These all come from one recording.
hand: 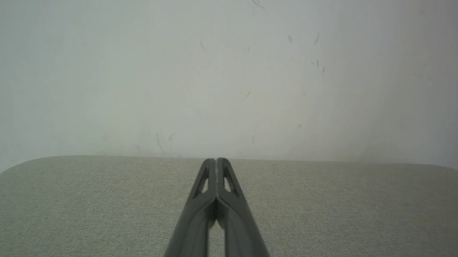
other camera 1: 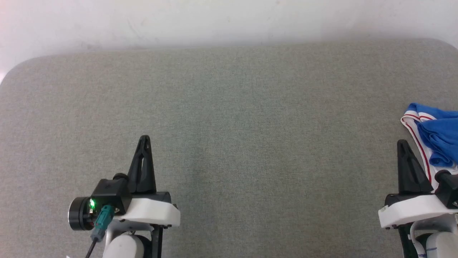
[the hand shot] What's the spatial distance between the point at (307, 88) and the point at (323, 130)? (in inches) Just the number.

5.4

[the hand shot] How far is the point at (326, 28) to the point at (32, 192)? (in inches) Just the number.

26.2

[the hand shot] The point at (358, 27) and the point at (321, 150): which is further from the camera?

point at (321, 150)

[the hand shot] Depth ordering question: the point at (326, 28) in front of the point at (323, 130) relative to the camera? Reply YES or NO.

YES

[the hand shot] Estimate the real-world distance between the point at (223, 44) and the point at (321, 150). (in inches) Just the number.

16.1

